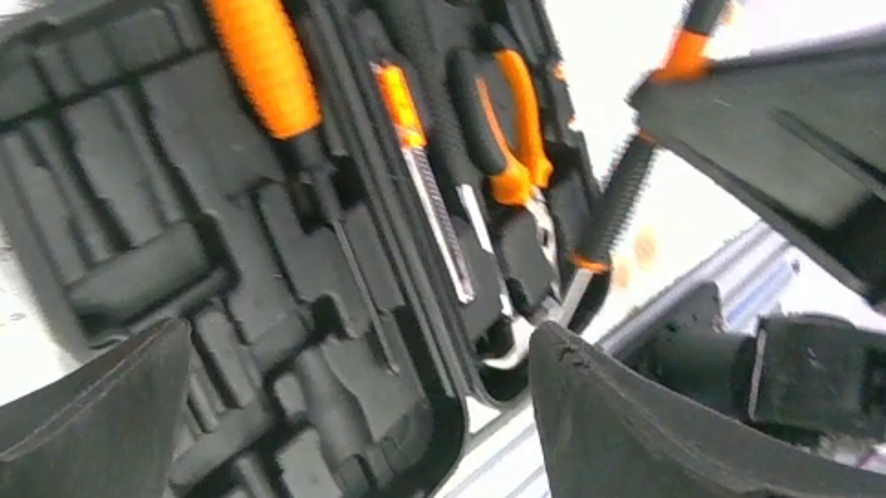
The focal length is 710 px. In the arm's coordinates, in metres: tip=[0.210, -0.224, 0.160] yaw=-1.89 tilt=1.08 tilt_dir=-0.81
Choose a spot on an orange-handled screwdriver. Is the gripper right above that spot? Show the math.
Orange-handled screwdriver: pixel (264, 52)
Going straight down, the gripper lands at: (104, 300)
Offset right in the picture ≈ 0.053 m
Offset up in the picture ≈ 0.093 m
Picture right, in the arm's axes = (cos(yaw), sin(yaw)) = (cos(-1.89), sin(-1.89)) = (-0.314, -0.949)
Picture up, in the arm's axes = (-sin(yaw), cos(yaw)) = (0.949, -0.314)
Move = offset right × picture right + offset up × picture up = 0.053 × (-0.314, -0.949) + 0.093 × (0.949, -0.314) = (0.072, -0.079) m
Goal = tip + move = (0.210, -0.224) + (0.072, -0.079) = (0.282, -0.303) m
Distance to move = √(0.072² + (-0.079)²) = 0.107 m
Lined up (within 0.02 m)? 0.107 ≥ 0.02, so no
